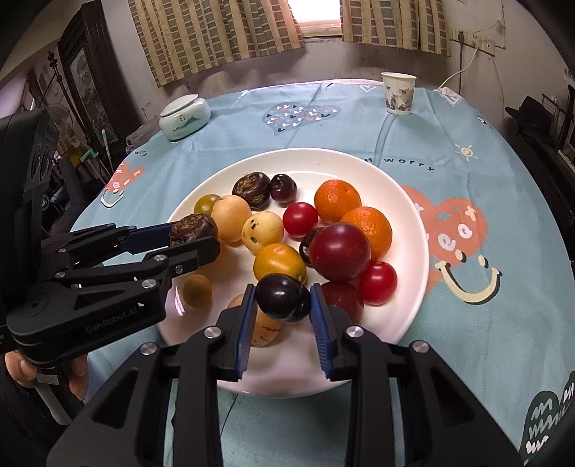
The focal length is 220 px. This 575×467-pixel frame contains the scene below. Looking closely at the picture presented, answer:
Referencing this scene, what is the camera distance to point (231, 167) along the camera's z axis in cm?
26.1

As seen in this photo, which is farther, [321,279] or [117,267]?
[321,279]

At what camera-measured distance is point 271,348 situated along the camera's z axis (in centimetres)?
15.2

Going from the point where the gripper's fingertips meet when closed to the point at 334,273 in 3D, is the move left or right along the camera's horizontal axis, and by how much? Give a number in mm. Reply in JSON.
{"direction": "right", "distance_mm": 30}

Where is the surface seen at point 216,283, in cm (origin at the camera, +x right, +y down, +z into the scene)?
(-6.4, 4.6, 19.8)

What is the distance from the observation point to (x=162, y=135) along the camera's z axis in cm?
50.5

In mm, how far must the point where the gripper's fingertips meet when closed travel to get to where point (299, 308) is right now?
21

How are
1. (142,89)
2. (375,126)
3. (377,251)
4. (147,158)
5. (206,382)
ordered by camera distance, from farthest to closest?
(142,89) → (147,158) → (375,126) → (377,251) → (206,382)

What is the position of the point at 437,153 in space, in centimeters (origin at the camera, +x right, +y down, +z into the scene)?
(22.4, -11.9, 25.1)

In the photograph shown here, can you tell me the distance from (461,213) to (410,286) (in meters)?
0.130

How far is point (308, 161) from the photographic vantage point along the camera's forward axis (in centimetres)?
25.1

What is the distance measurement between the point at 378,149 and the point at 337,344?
0.291m

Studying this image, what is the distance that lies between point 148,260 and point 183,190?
0.250 meters

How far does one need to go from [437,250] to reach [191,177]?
0.355 m

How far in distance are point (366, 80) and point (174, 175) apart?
544mm

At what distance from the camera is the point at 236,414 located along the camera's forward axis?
127 mm

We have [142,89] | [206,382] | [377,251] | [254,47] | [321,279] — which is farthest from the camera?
[142,89]

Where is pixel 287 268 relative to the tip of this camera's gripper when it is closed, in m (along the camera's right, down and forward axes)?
(0.001, -0.013, 0.028)

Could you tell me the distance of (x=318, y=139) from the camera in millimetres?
328

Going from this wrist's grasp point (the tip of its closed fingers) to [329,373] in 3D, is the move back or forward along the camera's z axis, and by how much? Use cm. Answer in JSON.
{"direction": "back", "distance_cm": 6.5}

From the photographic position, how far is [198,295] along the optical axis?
0.172 m

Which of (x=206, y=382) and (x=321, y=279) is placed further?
(x=321, y=279)

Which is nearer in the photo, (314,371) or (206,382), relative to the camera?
(206,382)

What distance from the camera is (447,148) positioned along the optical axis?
252 millimetres

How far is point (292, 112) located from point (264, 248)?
365mm

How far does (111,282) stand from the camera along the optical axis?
7.9 cm

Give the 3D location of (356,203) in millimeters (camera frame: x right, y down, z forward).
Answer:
(64, -28, 188)
